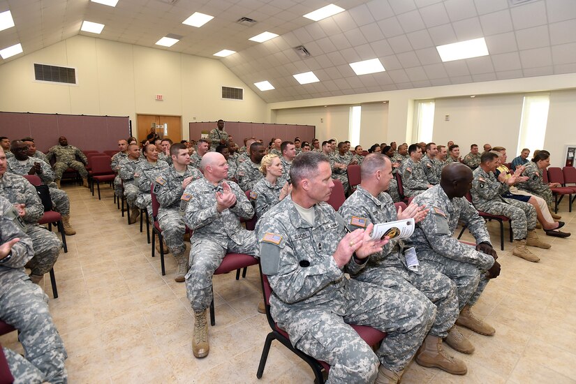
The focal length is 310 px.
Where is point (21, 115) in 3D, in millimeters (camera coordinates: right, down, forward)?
(-6921, -1984, 7977)

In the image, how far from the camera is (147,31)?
9.83 meters

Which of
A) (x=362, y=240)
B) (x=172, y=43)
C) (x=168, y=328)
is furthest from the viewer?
(x=172, y=43)

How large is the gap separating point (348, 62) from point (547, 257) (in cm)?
832

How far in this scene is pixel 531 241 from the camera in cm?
425

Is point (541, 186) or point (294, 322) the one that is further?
point (541, 186)

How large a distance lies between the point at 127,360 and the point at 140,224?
9.75 ft

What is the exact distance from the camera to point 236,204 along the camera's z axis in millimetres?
2717

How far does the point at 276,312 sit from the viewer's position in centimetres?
155

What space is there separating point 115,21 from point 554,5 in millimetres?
10697

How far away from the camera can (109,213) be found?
553 cm

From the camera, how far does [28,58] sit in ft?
30.7

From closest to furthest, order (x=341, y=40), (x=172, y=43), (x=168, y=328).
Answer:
1. (x=168, y=328)
2. (x=341, y=40)
3. (x=172, y=43)

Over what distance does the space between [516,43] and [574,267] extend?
19.4 feet

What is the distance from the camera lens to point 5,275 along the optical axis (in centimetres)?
175

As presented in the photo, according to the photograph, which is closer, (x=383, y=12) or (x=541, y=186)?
(x=541, y=186)

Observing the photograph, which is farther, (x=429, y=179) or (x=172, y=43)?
(x=172, y=43)

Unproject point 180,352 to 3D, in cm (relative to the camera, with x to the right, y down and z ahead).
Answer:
(-74, 110, 211)

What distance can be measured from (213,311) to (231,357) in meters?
0.49

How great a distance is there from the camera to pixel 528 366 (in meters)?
2.03

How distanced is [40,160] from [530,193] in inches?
319

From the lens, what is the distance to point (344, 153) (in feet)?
26.8

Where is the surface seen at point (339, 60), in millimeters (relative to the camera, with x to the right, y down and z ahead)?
(1735, -4418, 10320)
